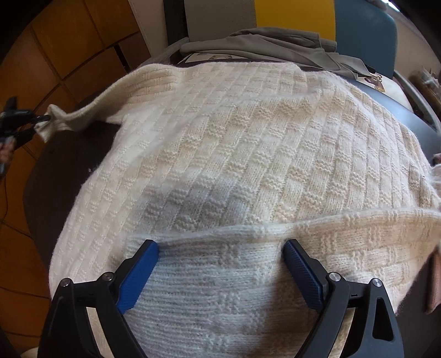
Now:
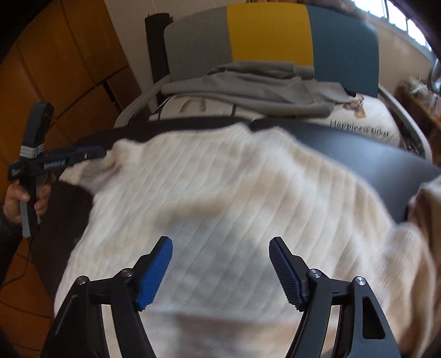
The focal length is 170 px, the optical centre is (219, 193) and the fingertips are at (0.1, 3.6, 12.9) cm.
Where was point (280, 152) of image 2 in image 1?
[340, 85]
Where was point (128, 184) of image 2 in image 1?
[172, 102]
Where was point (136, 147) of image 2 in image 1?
[177, 73]
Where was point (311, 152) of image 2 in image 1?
[363, 92]
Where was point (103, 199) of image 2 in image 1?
[136, 118]
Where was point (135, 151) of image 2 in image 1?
[176, 77]
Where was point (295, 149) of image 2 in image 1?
[349, 87]
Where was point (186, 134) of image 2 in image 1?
[238, 64]
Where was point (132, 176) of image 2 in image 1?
[175, 96]
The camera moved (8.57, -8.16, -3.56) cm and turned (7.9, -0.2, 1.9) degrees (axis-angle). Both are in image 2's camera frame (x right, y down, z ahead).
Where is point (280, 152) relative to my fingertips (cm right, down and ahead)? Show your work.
Match in image 1: (340, 85)
Lens distortion: too large to triangulate
Depth ~ 21.6 cm
Right of the camera ~ 8.3 cm
Down from the camera ~ -5.6 cm
Offset = (right, down, depth) - fingertips = (8.3, -5.6, 21.6) - (0.1, 3.6, 12.9) = (8.2, -9.2, 8.7) cm
Between the fingers? no
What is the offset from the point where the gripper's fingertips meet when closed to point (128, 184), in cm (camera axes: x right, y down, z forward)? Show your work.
Match in image 1: (172, 102)
Lens distortion: too large to triangulate
Depth ~ 25.1 cm
Right of the camera ~ -15.0 cm
Down from the camera ~ -1.5 cm
Offset = (right, down, depth) - fingertips = (-15.0, -1.5, 25.1) - (0.1, 3.6, 12.9) = (-15.1, -5.1, 12.2) cm
Between the fingers? no
